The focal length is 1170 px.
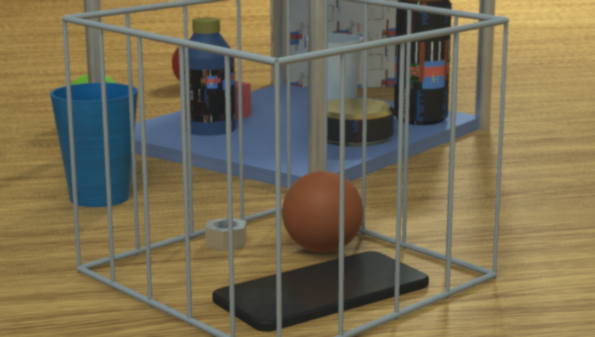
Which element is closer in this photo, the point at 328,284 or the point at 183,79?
the point at 183,79

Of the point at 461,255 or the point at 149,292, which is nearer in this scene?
the point at 149,292

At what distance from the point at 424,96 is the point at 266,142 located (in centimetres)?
18.9

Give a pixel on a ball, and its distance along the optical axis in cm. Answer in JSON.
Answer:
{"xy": [321, 211], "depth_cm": 92.4}

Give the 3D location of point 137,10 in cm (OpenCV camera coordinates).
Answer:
(-12.3, -12.2, 90.5)

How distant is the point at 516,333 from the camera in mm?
808

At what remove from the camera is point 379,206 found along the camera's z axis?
107.7 centimetres

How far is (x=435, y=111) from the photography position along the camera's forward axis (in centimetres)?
130.4

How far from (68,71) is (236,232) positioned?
0.646 ft

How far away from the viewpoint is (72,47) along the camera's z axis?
6.102ft

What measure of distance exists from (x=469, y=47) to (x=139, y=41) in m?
1.121

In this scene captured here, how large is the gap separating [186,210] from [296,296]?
0.111 meters

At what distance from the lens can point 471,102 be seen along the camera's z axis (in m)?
1.483

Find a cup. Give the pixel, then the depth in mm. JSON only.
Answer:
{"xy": [94, 140], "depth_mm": 1052}

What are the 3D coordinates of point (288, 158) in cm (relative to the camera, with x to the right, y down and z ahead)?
(-0.8, -0.9, 105.3)

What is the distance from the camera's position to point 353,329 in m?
0.801

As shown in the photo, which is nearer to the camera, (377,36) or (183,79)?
(183,79)

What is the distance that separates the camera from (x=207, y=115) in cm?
126.3

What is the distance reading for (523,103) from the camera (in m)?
1.474
